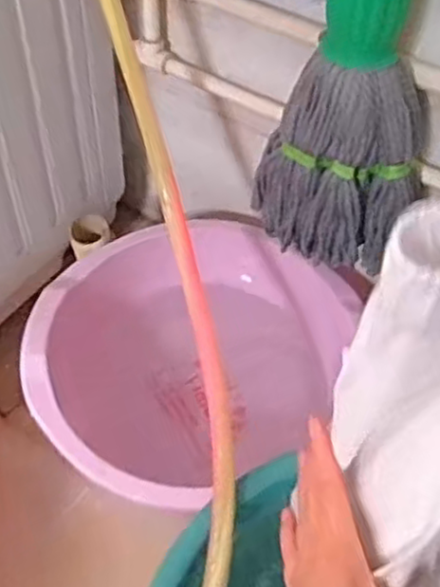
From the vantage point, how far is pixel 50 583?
0.854 meters

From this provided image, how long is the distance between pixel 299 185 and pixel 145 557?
0.481m

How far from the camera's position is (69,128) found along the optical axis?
85.8cm

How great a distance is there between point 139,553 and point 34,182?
46.2cm

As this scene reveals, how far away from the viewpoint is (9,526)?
3.118 feet

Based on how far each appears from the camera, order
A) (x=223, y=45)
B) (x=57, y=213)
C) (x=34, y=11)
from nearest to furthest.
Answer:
(x=34, y=11) → (x=223, y=45) → (x=57, y=213)

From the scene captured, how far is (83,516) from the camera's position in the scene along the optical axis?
3.043 ft

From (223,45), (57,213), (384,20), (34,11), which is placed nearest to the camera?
(384,20)

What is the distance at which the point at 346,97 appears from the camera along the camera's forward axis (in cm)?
62.9

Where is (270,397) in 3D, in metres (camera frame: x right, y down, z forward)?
(0.068, 0.134, 0.934)

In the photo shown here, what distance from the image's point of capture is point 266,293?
92.6 centimetres

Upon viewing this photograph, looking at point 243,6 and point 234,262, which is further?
point 234,262

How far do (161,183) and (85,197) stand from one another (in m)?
0.238

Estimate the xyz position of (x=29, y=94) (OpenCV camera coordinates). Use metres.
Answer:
(-0.211, -0.222, 0.765)

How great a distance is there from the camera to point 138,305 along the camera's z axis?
0.954 m

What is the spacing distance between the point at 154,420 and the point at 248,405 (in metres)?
0.125

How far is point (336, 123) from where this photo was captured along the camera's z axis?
0.650 m

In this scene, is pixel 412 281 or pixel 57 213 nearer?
pixel 412 281

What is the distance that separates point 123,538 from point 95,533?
1.43 inches

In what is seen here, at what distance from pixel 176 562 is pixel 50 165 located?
18.67 inches

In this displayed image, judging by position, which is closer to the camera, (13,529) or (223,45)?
(223,45)

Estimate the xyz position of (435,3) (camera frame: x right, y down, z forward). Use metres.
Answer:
(0.208, -0.280, 0.631)

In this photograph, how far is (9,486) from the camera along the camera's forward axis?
38.17 inches
